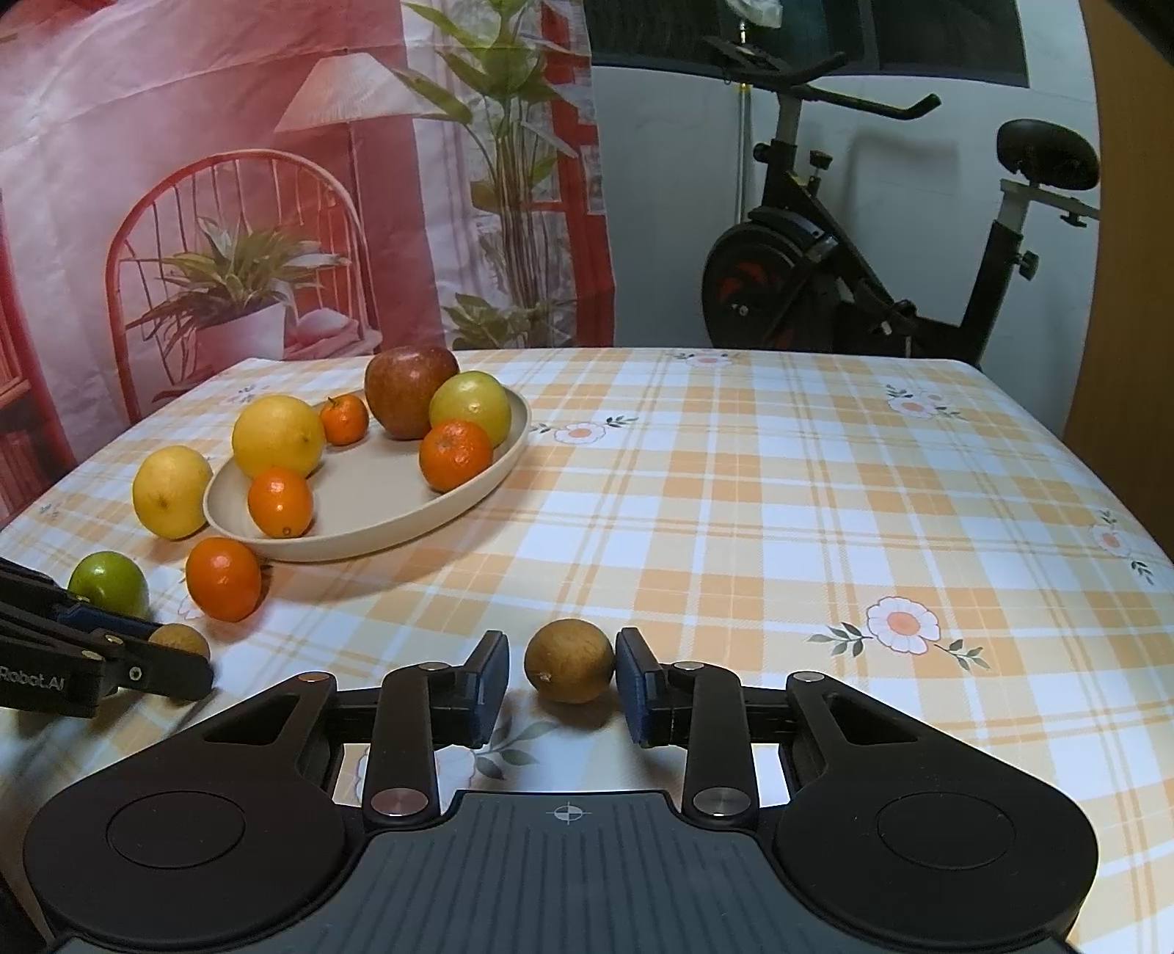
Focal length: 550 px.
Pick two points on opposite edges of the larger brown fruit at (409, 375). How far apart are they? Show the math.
Actual span ≈ 5.6 cm
Edges: (384, 427), (424, 345)
Span in the image = √((424 - 384)² + (427 - 345)²) = 91 px
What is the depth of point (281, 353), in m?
0.722
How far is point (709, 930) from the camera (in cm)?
3.8
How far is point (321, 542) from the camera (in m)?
0.218
